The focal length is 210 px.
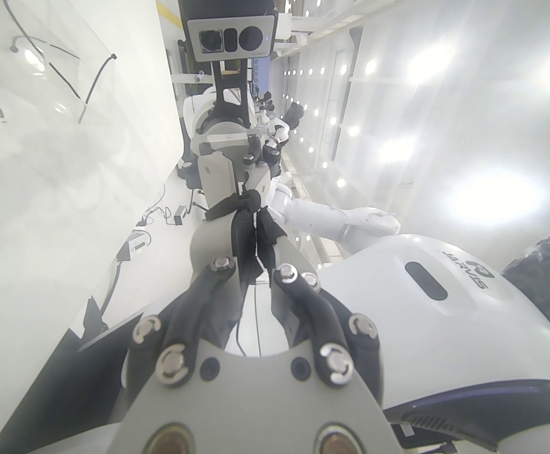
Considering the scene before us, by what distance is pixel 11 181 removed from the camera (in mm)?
172

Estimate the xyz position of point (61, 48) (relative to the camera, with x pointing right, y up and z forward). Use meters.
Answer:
(-0.249, 0.207, 0.219)

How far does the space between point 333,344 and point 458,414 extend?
35.4 centimetres

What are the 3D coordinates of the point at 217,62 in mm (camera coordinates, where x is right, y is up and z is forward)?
(-53, 148, 180)

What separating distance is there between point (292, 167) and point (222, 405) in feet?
22.370

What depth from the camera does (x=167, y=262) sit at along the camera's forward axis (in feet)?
6.678

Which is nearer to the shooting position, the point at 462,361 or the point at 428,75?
the point at 462,361

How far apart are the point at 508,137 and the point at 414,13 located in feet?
9.591

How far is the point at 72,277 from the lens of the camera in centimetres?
24.0

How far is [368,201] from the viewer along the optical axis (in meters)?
5.196

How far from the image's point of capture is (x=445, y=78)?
374.8cm

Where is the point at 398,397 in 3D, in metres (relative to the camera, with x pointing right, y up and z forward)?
(0.154, -0.214, 0.287)

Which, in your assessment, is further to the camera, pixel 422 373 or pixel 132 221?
pixel 132 221

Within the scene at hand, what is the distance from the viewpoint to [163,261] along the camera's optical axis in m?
1.938

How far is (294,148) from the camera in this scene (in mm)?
6762

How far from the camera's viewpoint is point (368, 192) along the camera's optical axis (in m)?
5.185

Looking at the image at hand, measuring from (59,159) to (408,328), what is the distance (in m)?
0.484

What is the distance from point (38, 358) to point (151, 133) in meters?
0.417

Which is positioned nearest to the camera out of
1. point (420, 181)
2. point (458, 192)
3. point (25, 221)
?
point (25, 221)

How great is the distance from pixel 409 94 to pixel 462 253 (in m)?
5.225

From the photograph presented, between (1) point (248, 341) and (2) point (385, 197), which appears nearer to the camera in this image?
(1) point (248, 341)

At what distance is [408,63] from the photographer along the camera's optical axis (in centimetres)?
418.0

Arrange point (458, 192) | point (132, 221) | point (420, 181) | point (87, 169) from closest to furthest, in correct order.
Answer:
1. point (87, 169)
2. point (132, 221)
3. point (458, 192)
4. point (420, 181)
